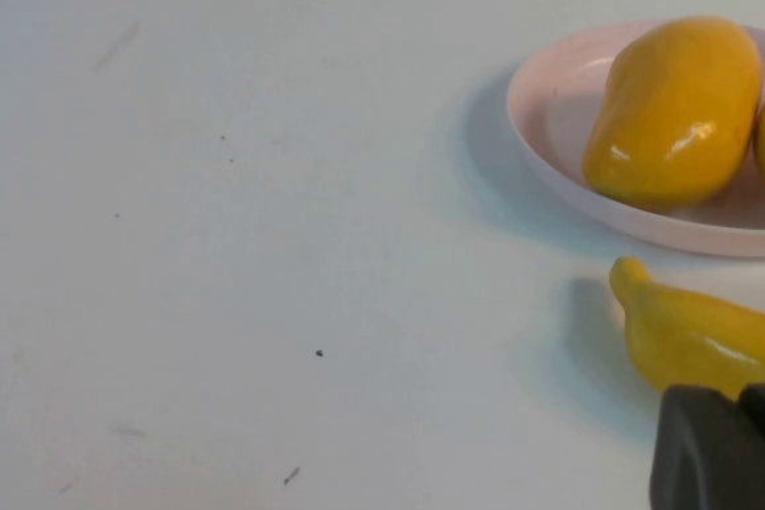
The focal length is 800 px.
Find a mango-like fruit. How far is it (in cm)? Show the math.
Pixel: (670, 136)
Endpoints: (605, 90), (751, 135)
Size in the image = √((751 − 605)² + (135 − 90)²) = 153 px
Physical size ≈ 6.1 cm
Distance from the camera = focal length × physical size ÷ size in the image = 800 × 6.1 ÷ 153 = 31.9 cm
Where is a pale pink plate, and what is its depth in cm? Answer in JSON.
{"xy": [556, 90], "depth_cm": 40.9}
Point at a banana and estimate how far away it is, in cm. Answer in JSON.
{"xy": [689, 337], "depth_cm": 24.7}
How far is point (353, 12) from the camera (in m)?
0.497
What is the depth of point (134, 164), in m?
0.388
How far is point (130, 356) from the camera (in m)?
0.295
